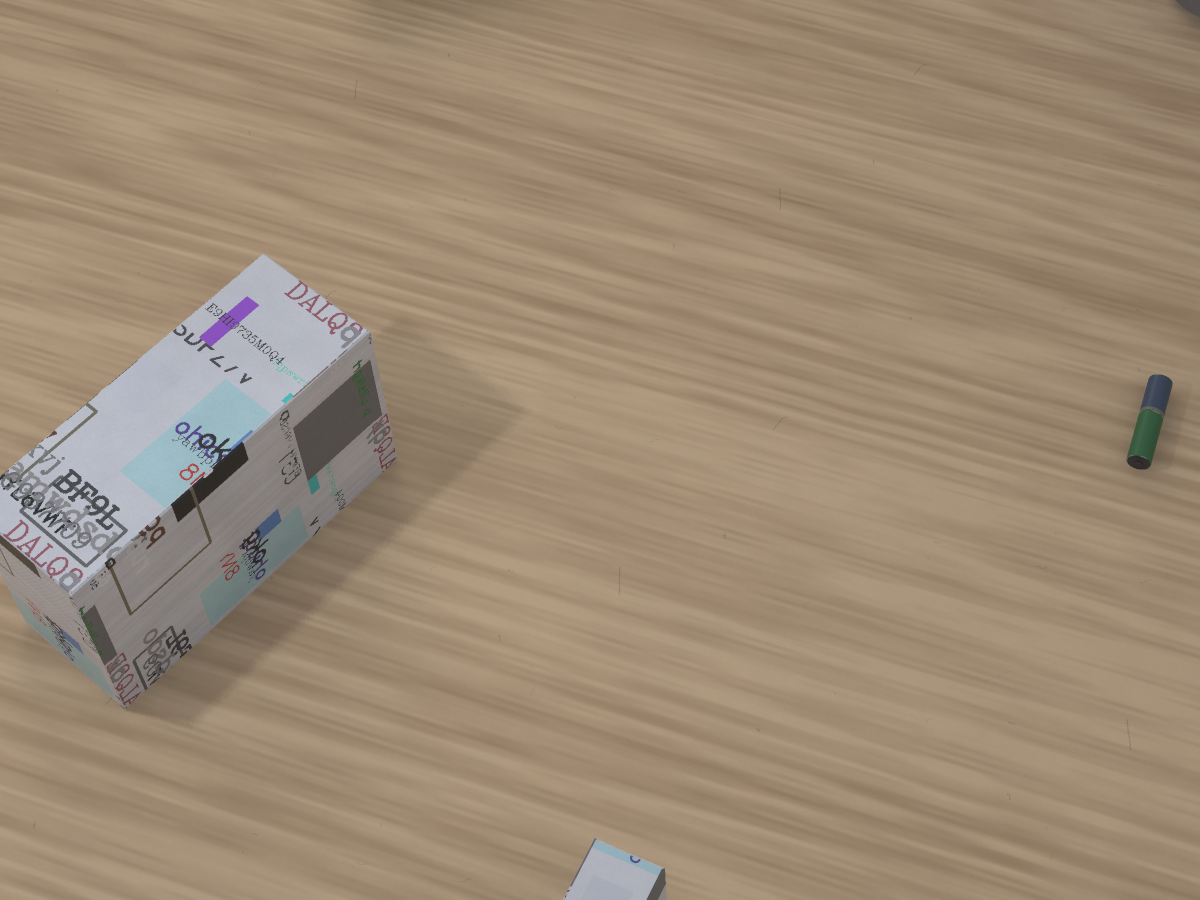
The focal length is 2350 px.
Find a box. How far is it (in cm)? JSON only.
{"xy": [193, 478], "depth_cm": 90.2}
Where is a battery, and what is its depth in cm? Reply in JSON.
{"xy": [1149, 422], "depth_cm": 99.6}
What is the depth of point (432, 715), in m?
0.948
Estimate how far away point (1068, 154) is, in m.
1.092
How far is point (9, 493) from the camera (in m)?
0.902
